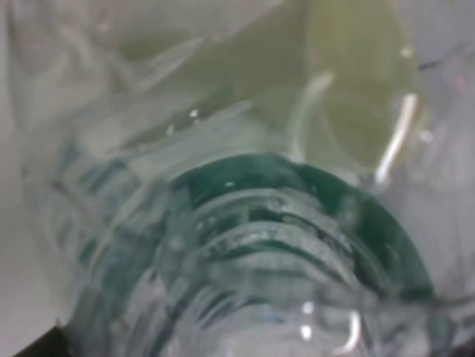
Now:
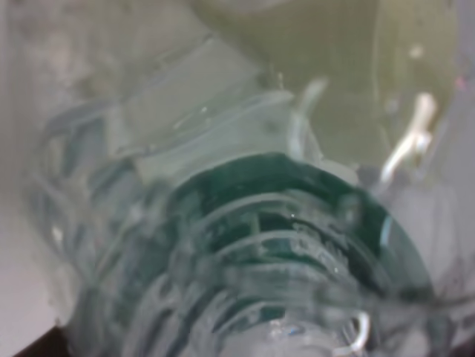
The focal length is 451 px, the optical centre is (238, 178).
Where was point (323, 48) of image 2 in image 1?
[284, 62]
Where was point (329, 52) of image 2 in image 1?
[291, 64]
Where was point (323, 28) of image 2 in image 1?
[280, 43]
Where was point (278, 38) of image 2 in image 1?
[238, 62]
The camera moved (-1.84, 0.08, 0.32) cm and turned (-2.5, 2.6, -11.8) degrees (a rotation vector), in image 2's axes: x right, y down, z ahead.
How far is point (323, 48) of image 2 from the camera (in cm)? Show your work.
Match in image 1: (284, 62)
Lens distortion: small
With the camera's turn undone = (284, 62) rotated by (2.5, -2.6, 11.8) degrees = (289, 51)
Shift in x = 289 - 323 = -34 px
Pixels from centre = 289 - 238 = 51 px
Depth = (focal length * move right - pixels from centre * move ahead) / shift = (451 * (-1.84) - 51 * 0.32) / (-34) = (-829.84 - 16.32) / (-34) = -846.16 / (-34) = 24.9 cm
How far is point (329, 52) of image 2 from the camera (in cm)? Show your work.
Match in image 1: (291, 64)
Lens distortion: small
With the camera's turn undone = (291, 64) rotated by (2.5, -2.6, 11.8) degrees = (295, 55)
Shift in x = 295 - 329 = -34 px
Pixels from centre = 295 - 238 = 57 px
Depth = (focal length * move right - pixels from centre * move ahead) / shift = (451 * (-1.84) - 57 * 0.32) / (-34) = (-829.84 - 18.24) / (-34) = -848.08 / (-34) = 24.9 cm
